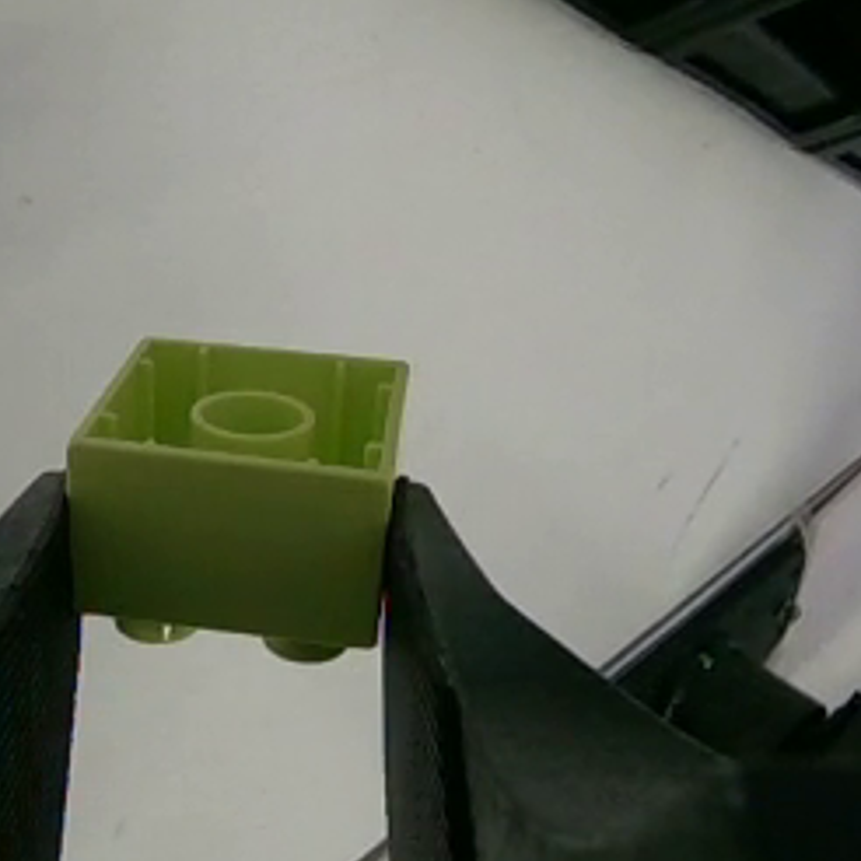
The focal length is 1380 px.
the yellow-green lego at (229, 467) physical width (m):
0.030
